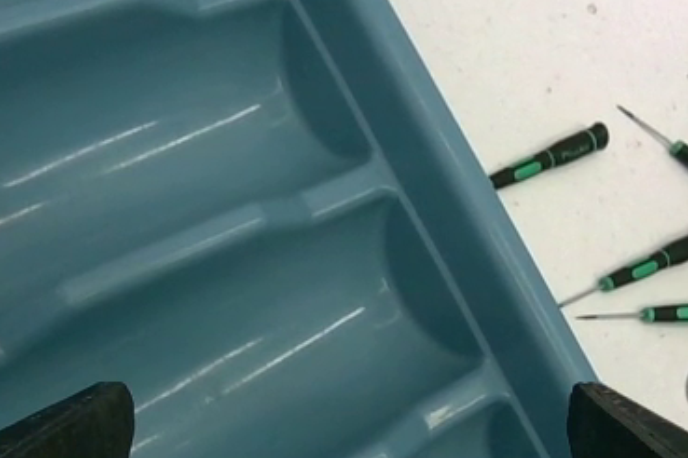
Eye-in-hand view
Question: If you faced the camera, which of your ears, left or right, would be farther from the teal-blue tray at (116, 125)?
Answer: left

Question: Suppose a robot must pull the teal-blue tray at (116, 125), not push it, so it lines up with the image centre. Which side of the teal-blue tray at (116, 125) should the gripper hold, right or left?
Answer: right

